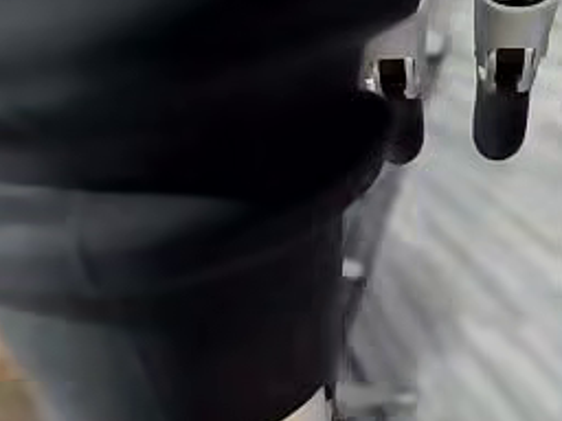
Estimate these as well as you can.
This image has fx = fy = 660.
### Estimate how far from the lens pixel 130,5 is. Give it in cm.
Roughly 5.3 cm

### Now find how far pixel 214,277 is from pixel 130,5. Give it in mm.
Roughly 24 mm

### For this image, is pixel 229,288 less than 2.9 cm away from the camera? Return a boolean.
False

